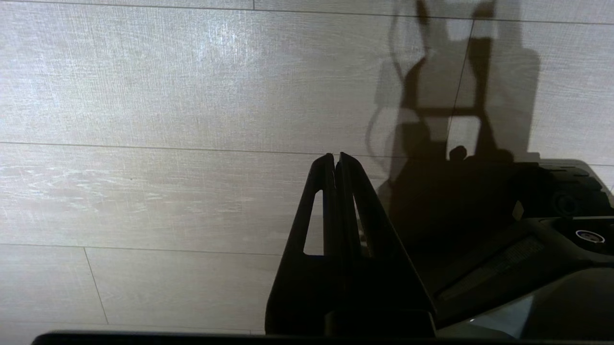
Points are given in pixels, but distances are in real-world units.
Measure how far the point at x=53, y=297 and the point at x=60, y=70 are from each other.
About 47.6 centimeters apart.

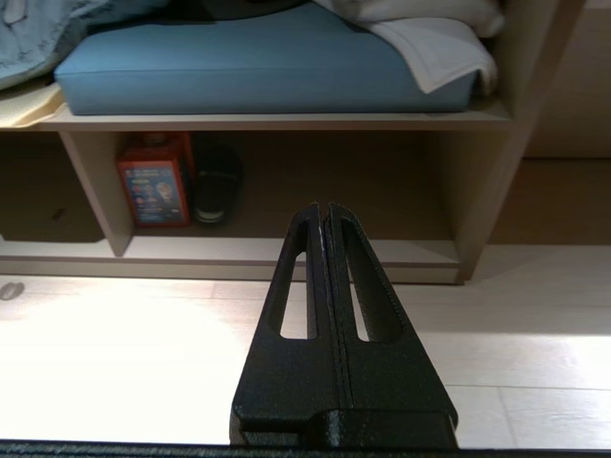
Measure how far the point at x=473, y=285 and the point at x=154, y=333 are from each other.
About 72.9 centimeters apart.

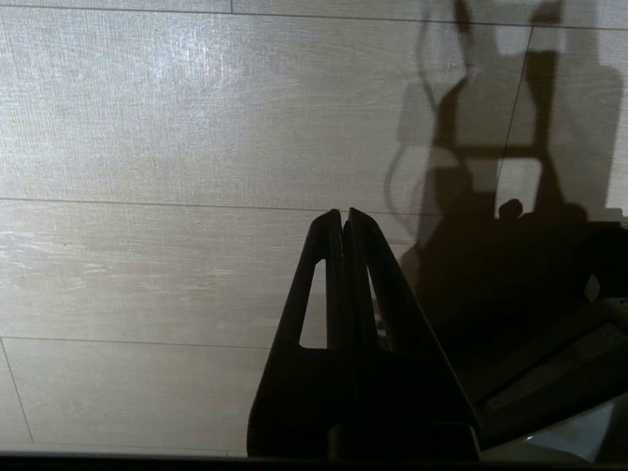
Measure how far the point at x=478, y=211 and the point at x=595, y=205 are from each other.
About 12.9 centimeters apart.

